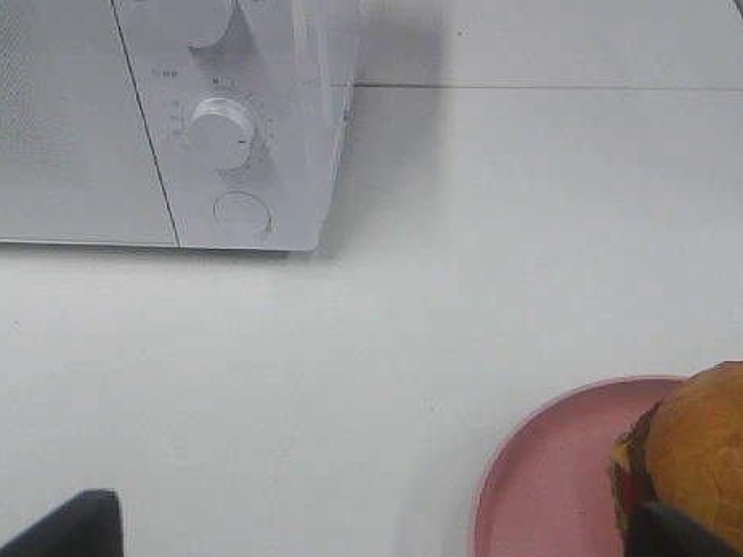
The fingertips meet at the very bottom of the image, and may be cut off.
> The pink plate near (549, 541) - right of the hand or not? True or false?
True.
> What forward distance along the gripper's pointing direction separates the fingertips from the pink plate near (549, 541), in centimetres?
It's 21.3 cm.
